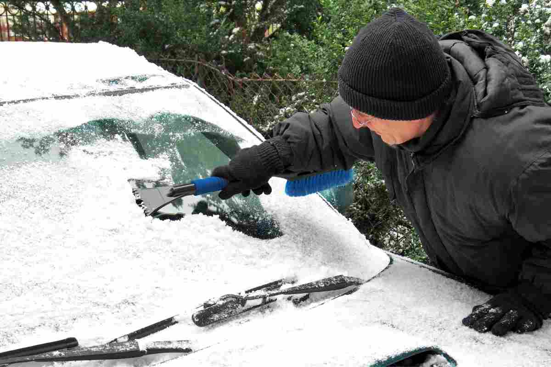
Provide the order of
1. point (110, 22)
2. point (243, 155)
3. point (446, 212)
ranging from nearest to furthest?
point (446, 212) → point (243, 155) → point (110, 22)

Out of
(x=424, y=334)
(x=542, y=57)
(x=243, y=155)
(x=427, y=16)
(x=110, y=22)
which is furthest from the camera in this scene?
(x=110, y=22)

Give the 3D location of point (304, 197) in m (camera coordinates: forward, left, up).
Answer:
(2.26, -0.11, -0.05)

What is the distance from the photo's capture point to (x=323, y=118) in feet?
7.21

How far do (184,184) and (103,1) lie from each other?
479cm

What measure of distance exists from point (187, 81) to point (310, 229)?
882mm

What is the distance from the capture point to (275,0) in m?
6.24

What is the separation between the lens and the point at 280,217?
211cm

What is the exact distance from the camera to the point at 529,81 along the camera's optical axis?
171 centimetres

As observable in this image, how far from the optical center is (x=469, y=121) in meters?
1.64

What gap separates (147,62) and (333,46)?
1.95m

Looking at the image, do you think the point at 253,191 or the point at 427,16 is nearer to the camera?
the point at 253,191

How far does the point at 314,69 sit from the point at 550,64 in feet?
5.81

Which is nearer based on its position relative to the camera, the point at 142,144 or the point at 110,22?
the point at 142,144

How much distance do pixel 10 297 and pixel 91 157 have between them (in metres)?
0.60

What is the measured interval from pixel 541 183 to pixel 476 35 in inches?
23.4

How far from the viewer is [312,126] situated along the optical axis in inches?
85.7

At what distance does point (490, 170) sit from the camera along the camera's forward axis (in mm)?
1575

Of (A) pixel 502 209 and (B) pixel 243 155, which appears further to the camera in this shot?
(B) pixel 243 155

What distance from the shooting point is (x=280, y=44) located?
18.1ft

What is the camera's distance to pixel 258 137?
2434 millimetres

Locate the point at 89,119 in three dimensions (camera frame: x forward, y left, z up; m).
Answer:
(2.07, 0.65, 0.22)

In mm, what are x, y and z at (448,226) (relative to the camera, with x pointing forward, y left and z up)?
(1794, -523, -129)
